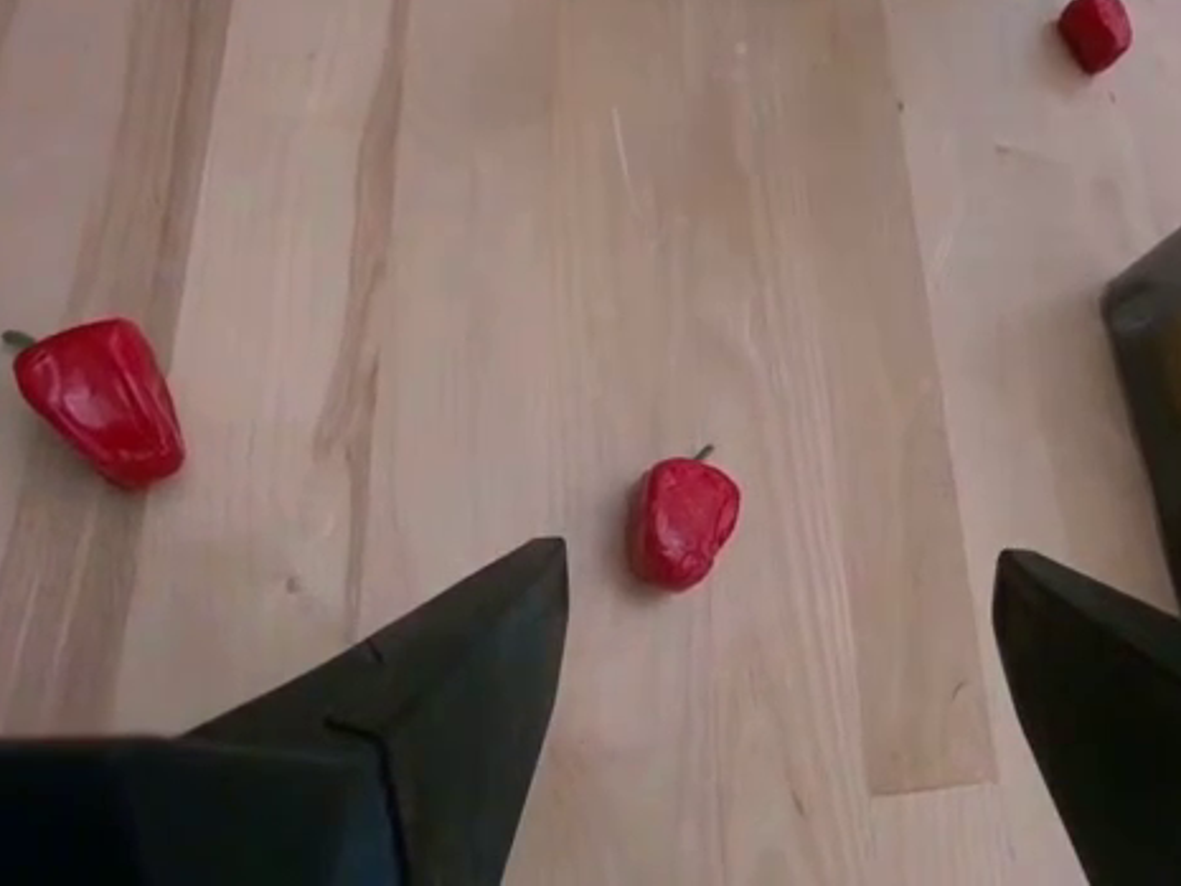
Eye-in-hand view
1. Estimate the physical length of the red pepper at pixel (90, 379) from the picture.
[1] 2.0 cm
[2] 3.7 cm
[2] 3.7 cm
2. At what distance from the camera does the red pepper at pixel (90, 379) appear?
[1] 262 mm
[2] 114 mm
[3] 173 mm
[3] 173 mm
